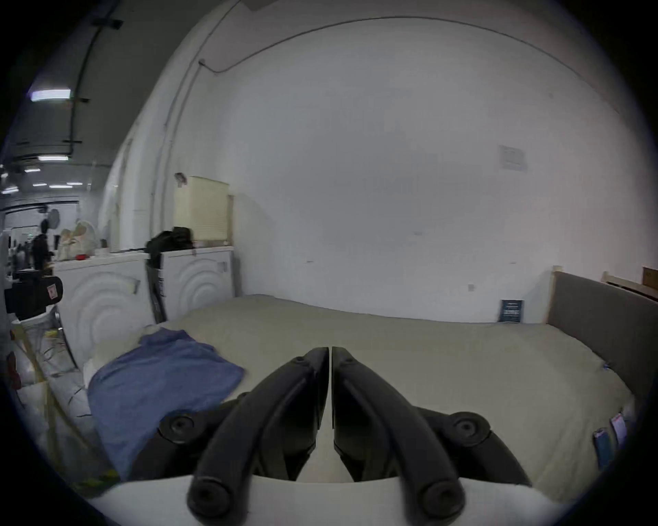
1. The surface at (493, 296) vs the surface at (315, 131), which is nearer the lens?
the surface at (493, 296)
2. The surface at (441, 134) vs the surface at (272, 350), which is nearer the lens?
the surface at (272, 350)
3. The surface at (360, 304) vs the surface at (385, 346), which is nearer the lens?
the surface at (385, 346)
